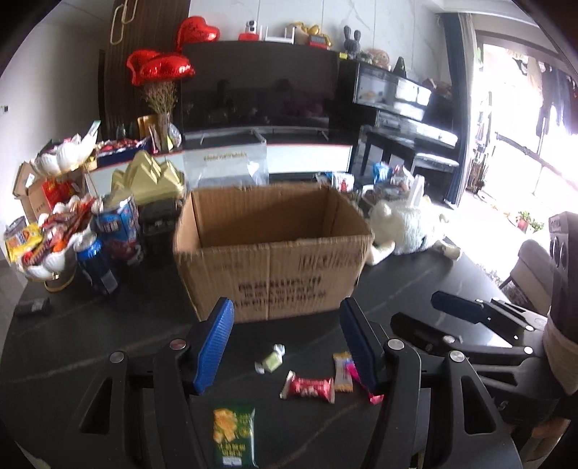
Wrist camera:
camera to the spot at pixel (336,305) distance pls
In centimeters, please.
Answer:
34.0
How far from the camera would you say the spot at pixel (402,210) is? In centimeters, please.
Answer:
44.7
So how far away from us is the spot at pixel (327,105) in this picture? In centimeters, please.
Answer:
153.4
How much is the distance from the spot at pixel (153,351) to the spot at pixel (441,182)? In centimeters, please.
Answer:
253.2
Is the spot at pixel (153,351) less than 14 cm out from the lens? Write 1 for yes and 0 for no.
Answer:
0
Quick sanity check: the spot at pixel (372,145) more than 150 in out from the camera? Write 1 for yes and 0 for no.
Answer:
0
